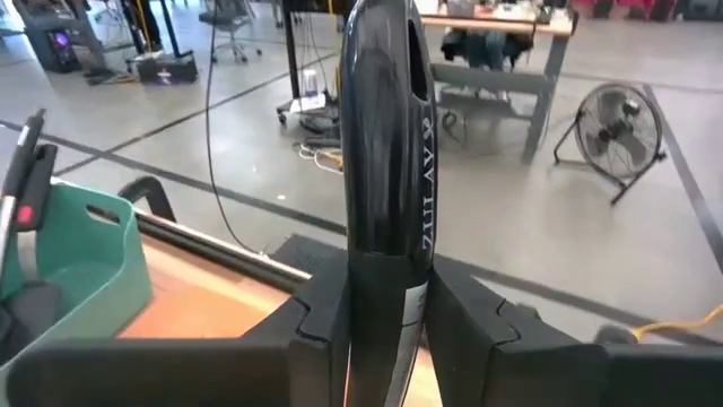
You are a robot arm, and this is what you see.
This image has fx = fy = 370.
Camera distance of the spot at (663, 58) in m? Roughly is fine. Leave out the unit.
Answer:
4.6
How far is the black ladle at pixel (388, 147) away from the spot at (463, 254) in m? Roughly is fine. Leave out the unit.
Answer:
1.8
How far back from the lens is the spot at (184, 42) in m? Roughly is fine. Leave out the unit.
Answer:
4.6
